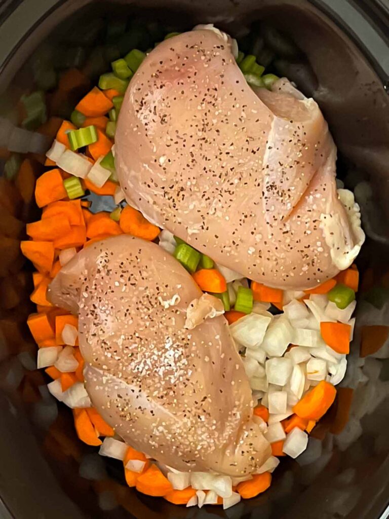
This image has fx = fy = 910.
Distance of the raw chicken breast at (233, 164) from the lens? Use cm. Digits only.
55.3
How far back from the lens is the diced onion at (250, 329)? Use cm. Digits only.
59.3
Find the distance between the diced onion at (250, 329) and the white onion cube at (296, 442). Use cm. Digits only.
8.1
Guess how far the surface at (48, 247) is from the lens. Use cm. Digits only.
58.9
I want to know how far the raw chicken breast at (233, 164) is from the surface at (303, 436). Use cm. Digits only.
18.7
What is the distance between the camera and the white onion cube at (296, 442)? Use cm. Digits only.
60.0
